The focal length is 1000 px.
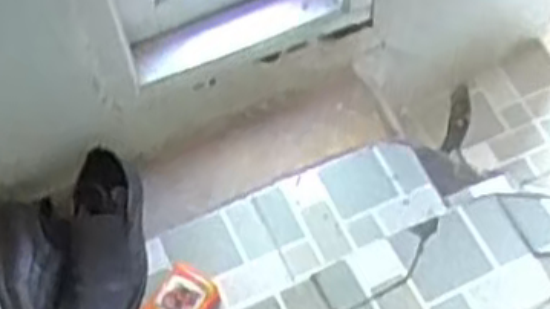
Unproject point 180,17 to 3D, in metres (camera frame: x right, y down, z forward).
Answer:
(-0.154, -0.223, 1.627)

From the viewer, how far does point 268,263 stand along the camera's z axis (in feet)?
4.645

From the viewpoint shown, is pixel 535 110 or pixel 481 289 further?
pixel 535 110

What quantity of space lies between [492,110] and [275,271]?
0.594 m

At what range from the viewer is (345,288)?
46.98 inches

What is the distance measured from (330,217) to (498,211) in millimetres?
345

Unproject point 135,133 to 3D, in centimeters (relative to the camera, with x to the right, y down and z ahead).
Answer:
(-20.2, -3.0, 145.7)

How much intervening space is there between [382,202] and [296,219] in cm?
13.3

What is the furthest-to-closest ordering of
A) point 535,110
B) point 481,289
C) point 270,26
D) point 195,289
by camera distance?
point 535,110 → point 270,26 → point 195,289 → point 481,289

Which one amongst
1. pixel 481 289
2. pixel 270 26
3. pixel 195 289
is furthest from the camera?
pixel 270 26

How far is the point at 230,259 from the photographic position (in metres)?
1.414

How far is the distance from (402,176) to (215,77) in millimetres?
324

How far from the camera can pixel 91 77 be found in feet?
4.546

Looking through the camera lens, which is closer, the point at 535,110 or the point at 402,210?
the point at 402,210

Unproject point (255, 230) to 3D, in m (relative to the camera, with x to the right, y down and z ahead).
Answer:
(-0.029, 0.109, 1.445)

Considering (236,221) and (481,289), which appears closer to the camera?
(481,289)

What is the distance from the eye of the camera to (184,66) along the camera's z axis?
151.6 cm

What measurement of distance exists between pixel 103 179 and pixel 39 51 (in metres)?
0.202

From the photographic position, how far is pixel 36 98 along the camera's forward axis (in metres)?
1.403

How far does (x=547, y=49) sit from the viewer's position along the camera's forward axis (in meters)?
1.841

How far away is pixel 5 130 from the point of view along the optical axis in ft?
4.723

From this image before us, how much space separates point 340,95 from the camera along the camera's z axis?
161.6 cm

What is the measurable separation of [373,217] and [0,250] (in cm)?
54.1
